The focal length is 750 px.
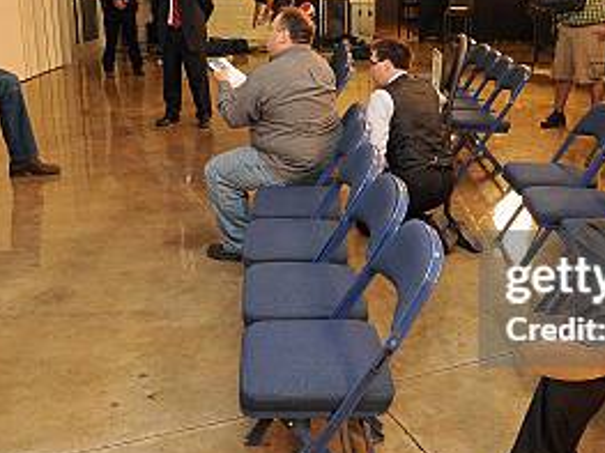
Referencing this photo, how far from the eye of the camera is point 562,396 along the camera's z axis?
1.92 m

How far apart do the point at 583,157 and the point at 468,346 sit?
3148mm

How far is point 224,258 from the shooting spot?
3.77 metres

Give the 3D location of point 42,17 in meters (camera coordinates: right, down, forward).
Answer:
(-3.42, -2.78, 9.85)

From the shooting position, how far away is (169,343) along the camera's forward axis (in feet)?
9.86

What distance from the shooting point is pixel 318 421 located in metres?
2.45

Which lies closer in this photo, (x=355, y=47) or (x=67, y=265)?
(x=67, y=265)

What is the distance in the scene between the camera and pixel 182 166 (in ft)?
17.9

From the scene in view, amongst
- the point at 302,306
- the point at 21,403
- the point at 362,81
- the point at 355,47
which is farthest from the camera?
the point at 355,47

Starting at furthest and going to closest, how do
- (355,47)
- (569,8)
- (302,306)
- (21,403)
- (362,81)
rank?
(355,47), (362,81), (569,8), (21,403), (302,306)

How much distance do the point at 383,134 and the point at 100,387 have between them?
1.51 metres

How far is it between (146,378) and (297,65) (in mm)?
1448

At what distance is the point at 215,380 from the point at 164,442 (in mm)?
364

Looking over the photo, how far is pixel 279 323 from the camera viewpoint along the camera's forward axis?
2152 mm

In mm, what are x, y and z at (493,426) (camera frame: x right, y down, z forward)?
(621, 639, 2459)

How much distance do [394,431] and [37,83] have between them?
7.86 metres

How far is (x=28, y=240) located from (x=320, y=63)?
190 centimetres

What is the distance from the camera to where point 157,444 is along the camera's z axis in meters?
2.41

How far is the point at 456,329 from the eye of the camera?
122 inches

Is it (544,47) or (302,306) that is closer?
(302,306)

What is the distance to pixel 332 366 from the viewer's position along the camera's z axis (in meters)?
1.94

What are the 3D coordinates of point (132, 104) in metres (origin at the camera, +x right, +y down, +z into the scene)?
(-1.77, -1.29, 7.85)

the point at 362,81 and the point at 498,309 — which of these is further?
the point at 362,81
